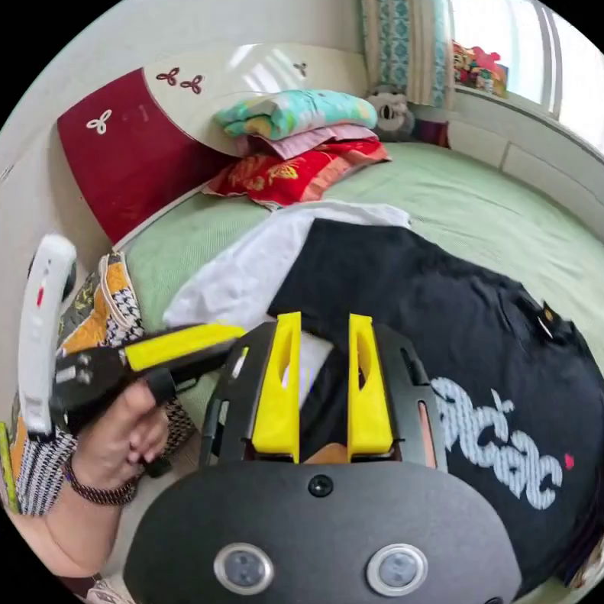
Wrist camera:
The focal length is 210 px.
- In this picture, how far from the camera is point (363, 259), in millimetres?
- Its depth is about 295 mm.
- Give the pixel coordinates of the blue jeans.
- This photo doesn't show any blue jeans.
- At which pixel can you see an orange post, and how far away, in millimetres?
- I can't answer that: there isn't an orange post in the photo.
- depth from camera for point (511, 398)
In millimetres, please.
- Estimated at 168 mm.
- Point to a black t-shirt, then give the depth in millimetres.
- (448, 319), 250 mm
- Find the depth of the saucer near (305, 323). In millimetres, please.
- The camera can't see the saucer from here.
